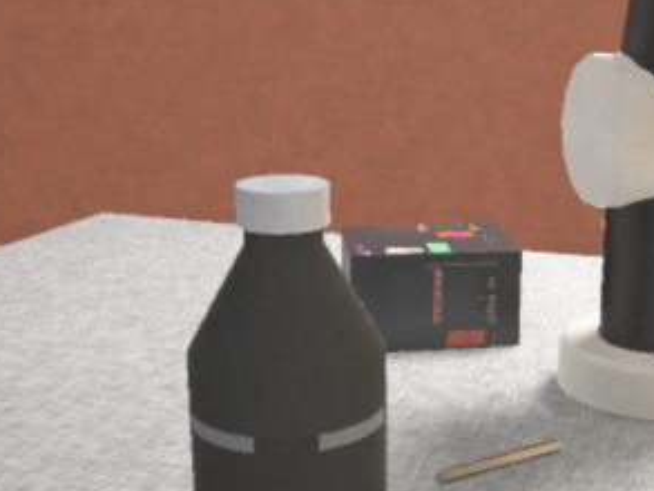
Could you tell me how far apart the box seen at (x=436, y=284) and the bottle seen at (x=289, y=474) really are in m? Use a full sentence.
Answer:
In the real scene, the box seen at (x=436, y=284) and the bottle seen at (x=289, y=474) are separated by 0.391 m, point to point.
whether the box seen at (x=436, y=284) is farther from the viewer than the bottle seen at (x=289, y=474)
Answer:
yes
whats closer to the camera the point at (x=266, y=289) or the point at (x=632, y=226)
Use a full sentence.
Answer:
Between the point at (x=266, y=289) and the point at (x=632, y=226), the one that comes first in depth is the point at (x=266, y=289).
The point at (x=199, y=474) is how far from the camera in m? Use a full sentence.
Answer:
From the lens, the point at (x=199, y=474) is about 0.357 m away.
